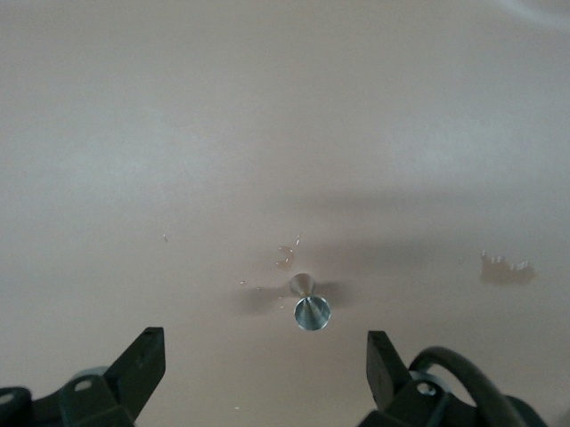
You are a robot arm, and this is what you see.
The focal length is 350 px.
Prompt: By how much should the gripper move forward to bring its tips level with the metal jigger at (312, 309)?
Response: 11.7in

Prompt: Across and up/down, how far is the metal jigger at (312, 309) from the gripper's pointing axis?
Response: 1.7in to the right / 3.5in down

